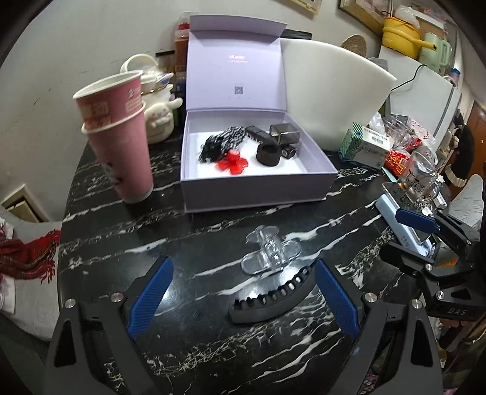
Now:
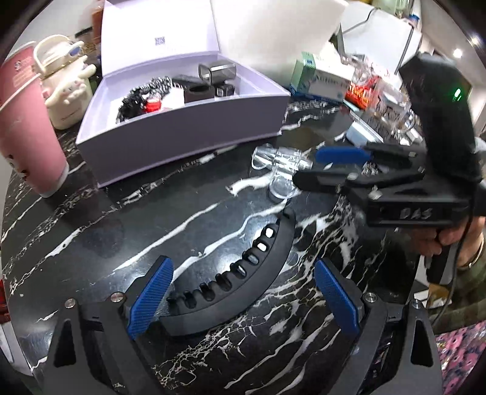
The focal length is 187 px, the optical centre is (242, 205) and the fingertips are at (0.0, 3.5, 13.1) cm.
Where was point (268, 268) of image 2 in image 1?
[299, 293]
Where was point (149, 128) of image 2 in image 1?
[235, 184]
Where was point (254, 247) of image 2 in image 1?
[293, 279]
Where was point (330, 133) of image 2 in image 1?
[363, 201]
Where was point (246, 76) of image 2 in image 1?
[306, 144]
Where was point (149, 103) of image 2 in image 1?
[229, 153]
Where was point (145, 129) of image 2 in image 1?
[232, 184]
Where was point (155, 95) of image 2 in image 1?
[234, 145]
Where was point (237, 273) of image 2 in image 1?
[281, 292]
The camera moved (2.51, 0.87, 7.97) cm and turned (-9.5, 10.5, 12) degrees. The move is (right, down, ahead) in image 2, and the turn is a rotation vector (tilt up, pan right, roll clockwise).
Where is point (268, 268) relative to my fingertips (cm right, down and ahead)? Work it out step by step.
In image 1: (299, 293)
Lens distortion: too large to triangulate
Depth by eye ≈ 11.8 cm
Right of the camera ≈ 1.7 cm
Down from the camera ≈ 4.2 cm
Offset = (right, down, depth) − fingertips = (1.7, 4.2, 11.8) − (0.0, 3.5, 13.1) = (1.7, 0.7, -1.3) cm
Between the fingers? yes
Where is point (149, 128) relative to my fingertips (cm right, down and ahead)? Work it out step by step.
In image 1: (235, 184)
Lens distortion: too large to triangulate
Depth by eye ≈ 13.5 cm
Right of the camera ≈ -7.8 cm
Down from the camera ≈ -6.6 cm
Offset = (right, down, depth) − fingertips = (-7.8, -6.6, 13.5) − (0.0, 3.5, 13.1) = (-7.8, -10.1, 0.4) cm
Between the fingers? no
